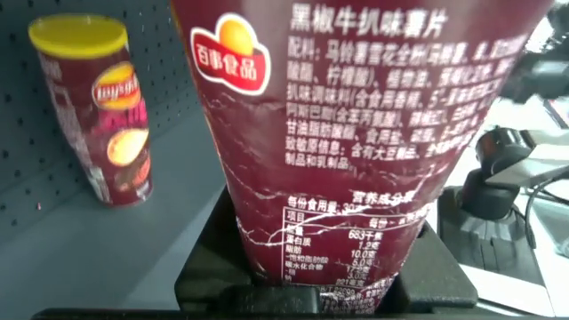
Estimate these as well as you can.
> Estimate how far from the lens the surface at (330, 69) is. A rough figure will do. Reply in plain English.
The distance between the lens and the surface at (330, 69) is 4 centimetres.
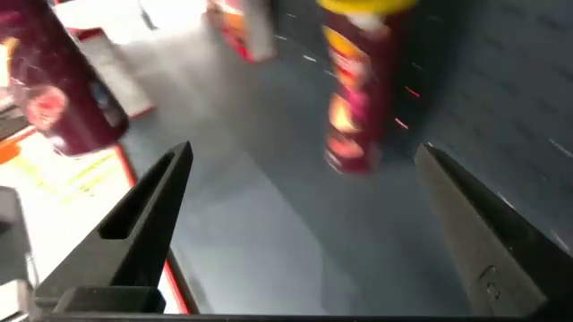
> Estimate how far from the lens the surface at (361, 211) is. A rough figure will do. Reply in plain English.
The distance between the lens and the surface at (361, 211) is 34 centimetres.
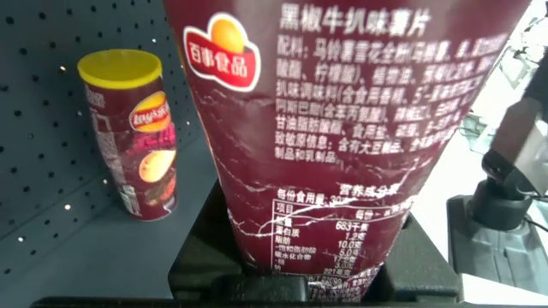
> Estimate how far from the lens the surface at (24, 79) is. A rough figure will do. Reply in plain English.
The distance between the lens and the surface at (24, 79) is 25 centimetres.
